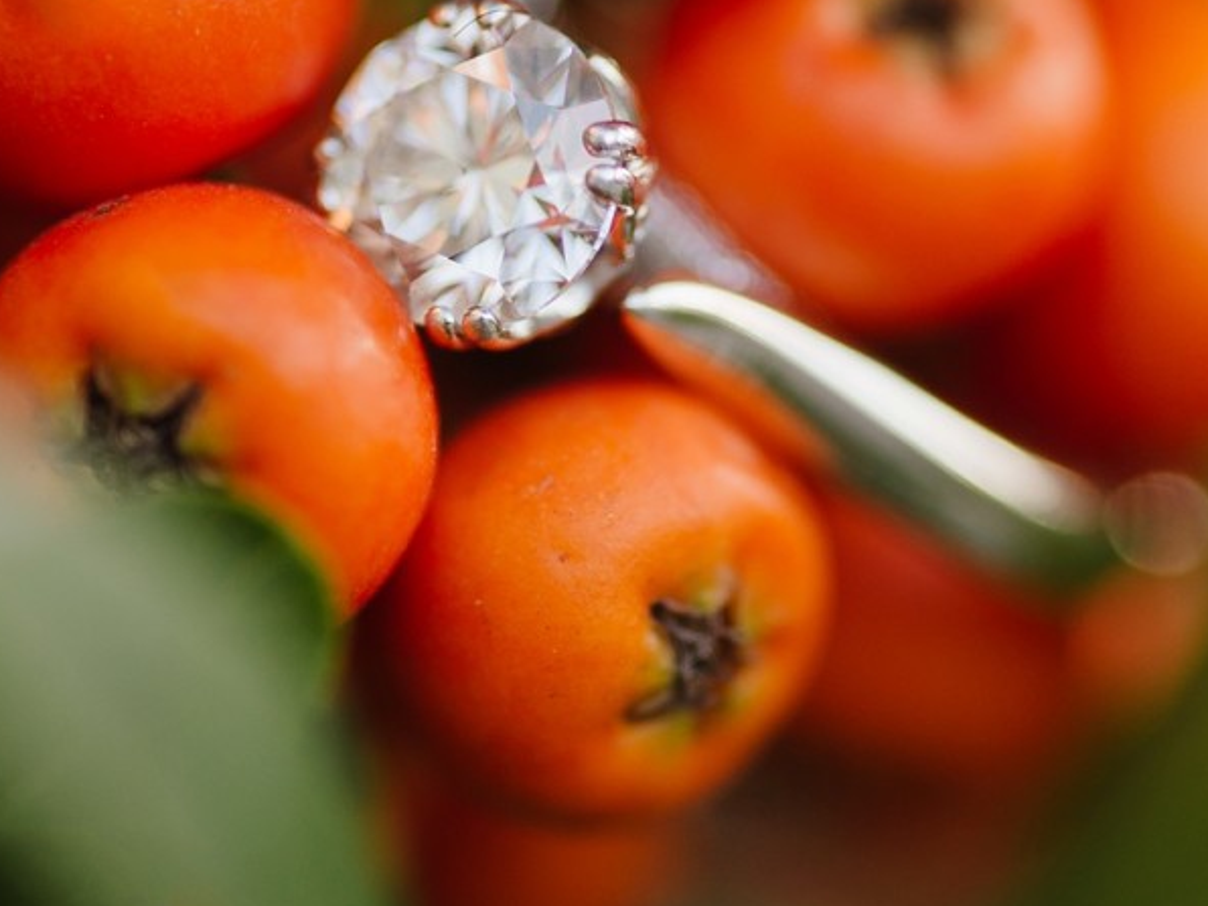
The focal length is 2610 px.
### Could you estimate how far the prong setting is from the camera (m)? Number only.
0.051

